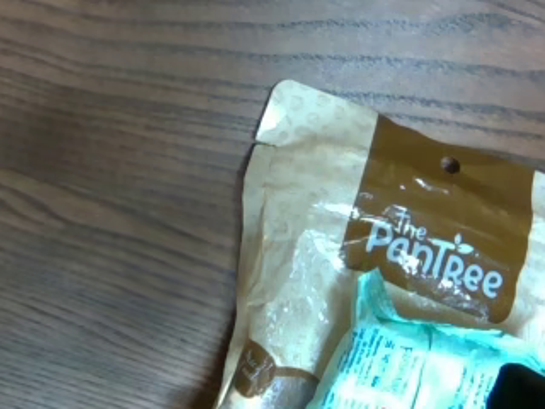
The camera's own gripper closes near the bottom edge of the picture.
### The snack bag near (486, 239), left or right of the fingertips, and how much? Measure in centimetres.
Just about 10.6 cm right.

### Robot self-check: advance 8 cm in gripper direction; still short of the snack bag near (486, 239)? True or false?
True

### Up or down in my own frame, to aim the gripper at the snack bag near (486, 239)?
The gripper should go down.

